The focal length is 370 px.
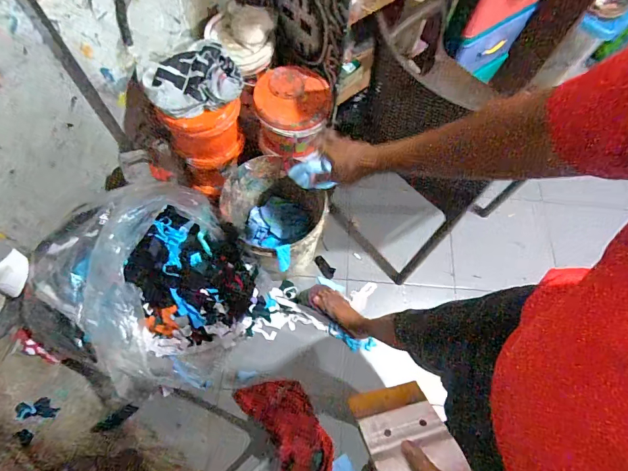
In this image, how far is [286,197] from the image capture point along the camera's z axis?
1338mm

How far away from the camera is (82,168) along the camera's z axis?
3.705 ft

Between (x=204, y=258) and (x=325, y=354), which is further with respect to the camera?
(x=325, y=354)

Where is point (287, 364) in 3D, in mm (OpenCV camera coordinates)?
(-88, 432, 1242)

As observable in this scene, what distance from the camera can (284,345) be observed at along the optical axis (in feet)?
4.141

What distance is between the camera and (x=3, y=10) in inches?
30.58

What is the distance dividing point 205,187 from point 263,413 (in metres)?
0.774

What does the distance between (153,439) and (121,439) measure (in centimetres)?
12.0

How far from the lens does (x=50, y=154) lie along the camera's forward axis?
3.450 ft

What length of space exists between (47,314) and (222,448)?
65.1 centimetres

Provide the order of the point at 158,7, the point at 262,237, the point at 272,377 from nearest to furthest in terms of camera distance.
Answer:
1. the point at 158,7
2. the point at 272,377
3. the point at 262,237

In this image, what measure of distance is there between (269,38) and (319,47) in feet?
0.456

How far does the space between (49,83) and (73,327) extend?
64.7cm

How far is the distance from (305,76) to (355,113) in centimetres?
26.3

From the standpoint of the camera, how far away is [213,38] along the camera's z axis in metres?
1.016

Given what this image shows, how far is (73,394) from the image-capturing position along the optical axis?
119.7 centimetres

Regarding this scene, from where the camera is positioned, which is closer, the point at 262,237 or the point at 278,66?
the point at 278,66

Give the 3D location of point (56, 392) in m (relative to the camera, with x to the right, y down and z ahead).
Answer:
(-0.819, 0.498, 1.182)

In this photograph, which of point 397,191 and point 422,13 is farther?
point 397,191

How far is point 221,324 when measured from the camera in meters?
1.066

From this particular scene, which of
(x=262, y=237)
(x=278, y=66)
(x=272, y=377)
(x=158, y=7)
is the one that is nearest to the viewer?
(x=158, y=7)

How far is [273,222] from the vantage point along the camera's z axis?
4.393 ft

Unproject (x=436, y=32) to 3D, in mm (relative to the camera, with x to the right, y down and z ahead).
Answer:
(390, -648, 1187)
